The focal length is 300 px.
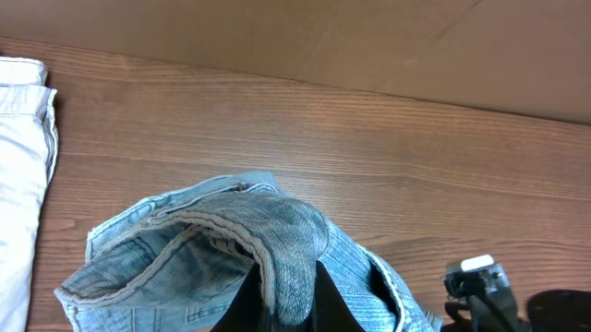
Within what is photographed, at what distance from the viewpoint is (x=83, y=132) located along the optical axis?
419mm

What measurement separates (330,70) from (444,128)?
0.26 m

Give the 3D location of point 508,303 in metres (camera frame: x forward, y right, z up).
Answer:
(0.278, 0.198, -0.128)

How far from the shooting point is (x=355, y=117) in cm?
52.8

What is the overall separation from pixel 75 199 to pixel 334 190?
36.7cm

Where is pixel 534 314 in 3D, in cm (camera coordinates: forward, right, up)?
(21.0, 16.8, -10.4)

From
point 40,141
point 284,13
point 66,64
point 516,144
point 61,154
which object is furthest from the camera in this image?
point 516,144

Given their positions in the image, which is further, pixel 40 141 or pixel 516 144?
pixel 516 144

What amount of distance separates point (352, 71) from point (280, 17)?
164 mm

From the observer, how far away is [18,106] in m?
0.37

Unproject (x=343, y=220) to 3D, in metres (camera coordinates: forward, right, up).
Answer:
(0.474, 0.073, -0.085)

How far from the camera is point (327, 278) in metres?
0.08

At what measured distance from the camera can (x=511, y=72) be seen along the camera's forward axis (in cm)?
47.0

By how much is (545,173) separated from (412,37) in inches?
17.52

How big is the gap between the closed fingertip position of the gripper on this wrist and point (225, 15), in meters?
0.35

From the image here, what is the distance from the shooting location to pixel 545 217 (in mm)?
568

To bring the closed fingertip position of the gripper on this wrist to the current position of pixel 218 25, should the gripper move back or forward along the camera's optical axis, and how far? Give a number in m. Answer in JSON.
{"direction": "forward", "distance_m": 0.284}

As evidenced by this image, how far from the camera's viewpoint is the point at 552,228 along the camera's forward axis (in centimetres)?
56.6

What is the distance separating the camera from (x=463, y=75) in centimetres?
48.2

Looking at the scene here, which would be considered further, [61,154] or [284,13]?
[61,154]

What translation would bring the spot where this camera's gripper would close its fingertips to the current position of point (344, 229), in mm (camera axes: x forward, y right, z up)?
(376, 77, -64)

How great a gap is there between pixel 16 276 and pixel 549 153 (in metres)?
0.90

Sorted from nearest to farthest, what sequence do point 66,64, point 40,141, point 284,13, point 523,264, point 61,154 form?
1. point 284,13
2. point 40,141
3. point 61,154
4. point 66,64
5. point 523,264

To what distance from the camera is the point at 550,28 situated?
366 mm

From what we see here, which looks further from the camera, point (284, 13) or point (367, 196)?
point (367, 196)

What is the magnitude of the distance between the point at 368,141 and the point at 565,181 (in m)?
0.44

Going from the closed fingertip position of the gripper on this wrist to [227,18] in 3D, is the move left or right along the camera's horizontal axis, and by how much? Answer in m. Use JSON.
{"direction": "left", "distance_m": 0.084}
